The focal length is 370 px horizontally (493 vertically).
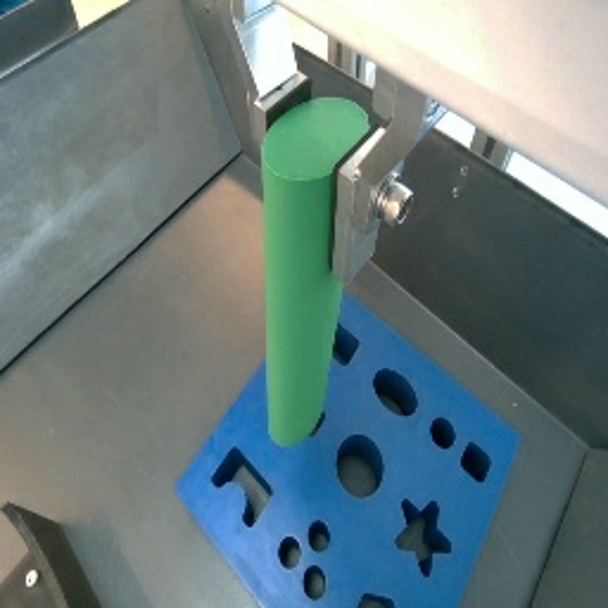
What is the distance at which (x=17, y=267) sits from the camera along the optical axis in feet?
1.422

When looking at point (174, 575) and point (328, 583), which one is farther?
point (174, 575)

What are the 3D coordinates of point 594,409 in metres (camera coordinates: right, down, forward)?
(0.296, 0.079, 0.365)

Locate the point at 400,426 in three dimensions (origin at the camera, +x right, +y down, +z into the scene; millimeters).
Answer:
(97, 87, 349)

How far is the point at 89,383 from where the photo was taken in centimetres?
43.1

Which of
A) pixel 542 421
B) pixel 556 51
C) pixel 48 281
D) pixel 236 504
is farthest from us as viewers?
pixel 48 281

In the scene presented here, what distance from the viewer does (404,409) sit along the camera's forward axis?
39.4 cm

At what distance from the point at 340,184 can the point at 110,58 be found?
46.8 cm

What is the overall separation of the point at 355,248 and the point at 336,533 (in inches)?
9.69

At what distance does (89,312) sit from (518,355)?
20.28 inches

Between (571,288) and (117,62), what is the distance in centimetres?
54.0

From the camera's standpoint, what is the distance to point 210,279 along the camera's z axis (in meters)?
0.489

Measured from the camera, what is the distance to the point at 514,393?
41.1 cm

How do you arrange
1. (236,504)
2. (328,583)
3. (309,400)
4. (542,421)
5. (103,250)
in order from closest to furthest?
(309,400) → (328,583) → (236,504) → (542,421) → (103,250)

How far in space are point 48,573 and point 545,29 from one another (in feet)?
1.292

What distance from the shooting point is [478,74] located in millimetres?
70

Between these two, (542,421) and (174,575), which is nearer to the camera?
(174,575)

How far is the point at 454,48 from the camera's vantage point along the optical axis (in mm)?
71

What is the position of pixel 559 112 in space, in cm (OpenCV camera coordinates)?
(4.5, -2.5, 6.3)

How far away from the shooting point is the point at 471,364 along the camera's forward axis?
0.426m

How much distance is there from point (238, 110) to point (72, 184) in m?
0.237

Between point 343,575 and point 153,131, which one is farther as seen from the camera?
point 153,131

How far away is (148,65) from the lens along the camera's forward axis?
1.588 feet
